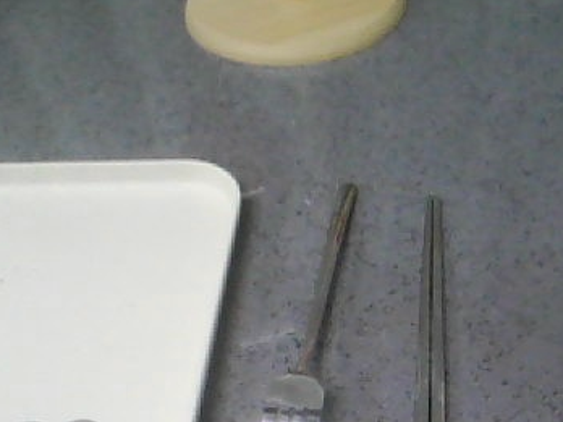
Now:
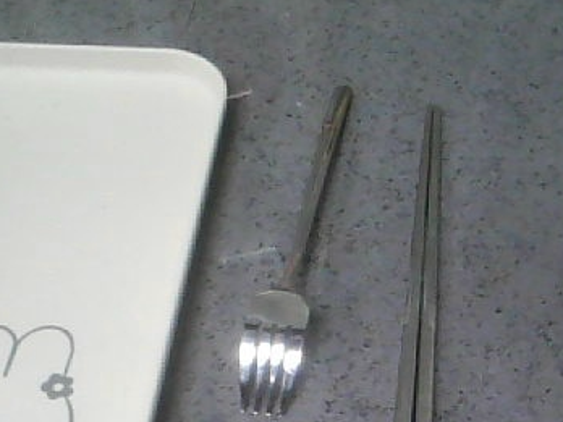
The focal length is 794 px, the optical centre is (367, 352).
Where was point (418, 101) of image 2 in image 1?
[418, 192]
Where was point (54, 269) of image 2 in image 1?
[85, 366]
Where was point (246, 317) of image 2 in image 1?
[265, 401]
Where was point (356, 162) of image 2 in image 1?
[363, 251]
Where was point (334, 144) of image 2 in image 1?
[341, 236]
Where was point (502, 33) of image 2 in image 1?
[494, 126]
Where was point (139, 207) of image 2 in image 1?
[163, 305]
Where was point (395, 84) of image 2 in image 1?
[396, 179]
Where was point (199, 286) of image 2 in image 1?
[221, 375]
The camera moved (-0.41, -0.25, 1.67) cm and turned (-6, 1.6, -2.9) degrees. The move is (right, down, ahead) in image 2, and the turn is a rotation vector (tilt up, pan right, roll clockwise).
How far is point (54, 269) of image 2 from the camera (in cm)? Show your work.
Match in image 1: (85, 366)
Lens distortion: small
Without the rotation = (85, 366) rotated by (6, -1.6, 2.9) degrees = (60, 267)
Disparity in x = 60 - 54 = 6 px, too small to triangulate
Depth by eye: about 33.1 cm
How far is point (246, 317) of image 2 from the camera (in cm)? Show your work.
Match in image 1: (265, 401)
Lens distortion: small
Without the rotation = (265, 401) rotated by (6, -1.6, 2.9) degrees = (242, 312)
Disparity in y = 312 - 317 = -5 px, too small to triangulate
Depth by eye: about 31.8 cm
